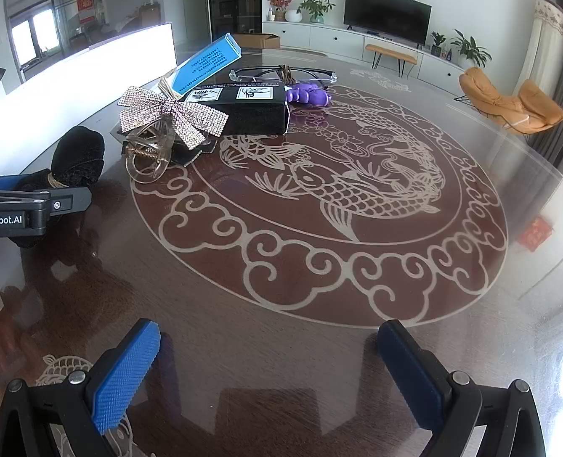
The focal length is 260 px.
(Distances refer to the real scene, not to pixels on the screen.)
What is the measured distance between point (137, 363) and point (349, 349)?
0.11 metres

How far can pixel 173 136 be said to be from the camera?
208mm

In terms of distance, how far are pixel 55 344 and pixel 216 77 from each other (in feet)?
1.56

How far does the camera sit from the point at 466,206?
0.22 m

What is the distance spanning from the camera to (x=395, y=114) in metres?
0.35

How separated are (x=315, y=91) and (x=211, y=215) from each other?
0.766ft

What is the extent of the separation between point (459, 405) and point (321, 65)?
626mm

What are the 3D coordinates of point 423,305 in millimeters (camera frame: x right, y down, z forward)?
(98, 51, 153)

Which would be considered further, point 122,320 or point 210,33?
point 210,33

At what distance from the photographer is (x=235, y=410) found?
0.11 meters

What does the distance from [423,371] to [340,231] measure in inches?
5.04

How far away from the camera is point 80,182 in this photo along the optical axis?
0.18 meters

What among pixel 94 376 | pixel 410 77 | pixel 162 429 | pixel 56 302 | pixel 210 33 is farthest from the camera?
pixel 210 33

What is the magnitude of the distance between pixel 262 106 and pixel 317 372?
243mm

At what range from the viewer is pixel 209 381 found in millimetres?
119

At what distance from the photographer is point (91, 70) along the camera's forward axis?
0.30 metres

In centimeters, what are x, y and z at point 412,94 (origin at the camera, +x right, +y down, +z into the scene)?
(27.6, -28.3, 44.3)

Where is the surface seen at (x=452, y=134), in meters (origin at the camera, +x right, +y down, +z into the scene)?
(0.280, -0.157, 0.337)

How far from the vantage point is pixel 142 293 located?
14.9cm

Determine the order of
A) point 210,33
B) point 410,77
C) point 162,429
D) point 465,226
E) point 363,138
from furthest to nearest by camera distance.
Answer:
point 210,33, point 410,77, point 363,138, point 465,226, point 162,429

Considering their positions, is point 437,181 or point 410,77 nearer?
point 437,181

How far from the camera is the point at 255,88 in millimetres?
267

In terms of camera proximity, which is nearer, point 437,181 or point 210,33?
point 437,181
